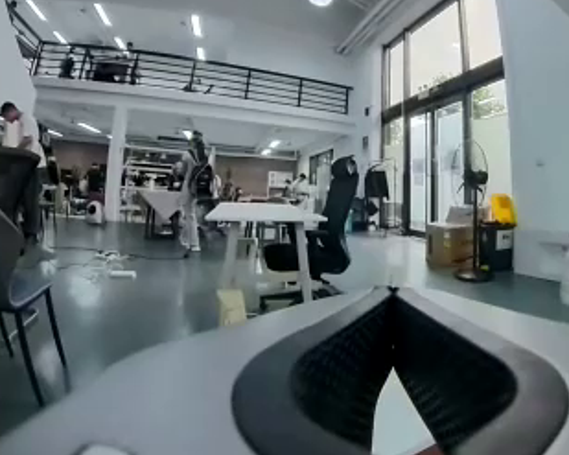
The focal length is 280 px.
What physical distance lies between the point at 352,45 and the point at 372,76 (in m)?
1.03

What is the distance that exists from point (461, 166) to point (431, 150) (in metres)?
0.75

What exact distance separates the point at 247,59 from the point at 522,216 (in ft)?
19.92

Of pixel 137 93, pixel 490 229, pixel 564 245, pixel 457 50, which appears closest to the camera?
pixel 564 245

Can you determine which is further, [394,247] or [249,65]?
[249,65]

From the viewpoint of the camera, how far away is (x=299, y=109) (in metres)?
5.69

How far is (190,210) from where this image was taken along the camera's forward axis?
154.08 inches

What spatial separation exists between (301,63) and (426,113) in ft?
10.99

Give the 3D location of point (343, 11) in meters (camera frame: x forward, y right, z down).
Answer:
(5.069, 1.014, -4.844)

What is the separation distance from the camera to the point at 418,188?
172.23 inches

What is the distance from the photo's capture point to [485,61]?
2.65 meters

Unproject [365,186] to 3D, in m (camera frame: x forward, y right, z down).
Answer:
(5.248, 1.542, -0.764)

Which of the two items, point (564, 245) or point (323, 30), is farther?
point (323, 30)

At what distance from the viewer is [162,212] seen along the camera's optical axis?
4.16 metres

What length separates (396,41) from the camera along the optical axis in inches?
185.60

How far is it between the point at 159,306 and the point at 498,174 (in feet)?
12.42

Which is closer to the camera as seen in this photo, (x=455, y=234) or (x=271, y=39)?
(x=455, y=234)

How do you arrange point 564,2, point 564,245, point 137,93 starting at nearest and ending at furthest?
point 564,2 < point 564,245 < point 137,93

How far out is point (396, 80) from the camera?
4.81 metres

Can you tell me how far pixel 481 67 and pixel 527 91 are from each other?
1.07 metres

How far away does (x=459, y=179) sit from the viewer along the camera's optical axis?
3.42m

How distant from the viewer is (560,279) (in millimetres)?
1768

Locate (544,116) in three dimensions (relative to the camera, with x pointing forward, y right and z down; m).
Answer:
(1.790, 2.513, -1.012)
